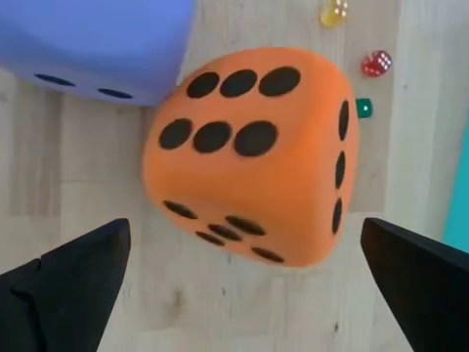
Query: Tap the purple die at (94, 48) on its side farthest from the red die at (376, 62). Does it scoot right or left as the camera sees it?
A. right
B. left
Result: A
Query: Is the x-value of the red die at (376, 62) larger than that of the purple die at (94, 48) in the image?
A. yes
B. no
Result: A
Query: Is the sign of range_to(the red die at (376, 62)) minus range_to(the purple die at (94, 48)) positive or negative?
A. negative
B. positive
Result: B
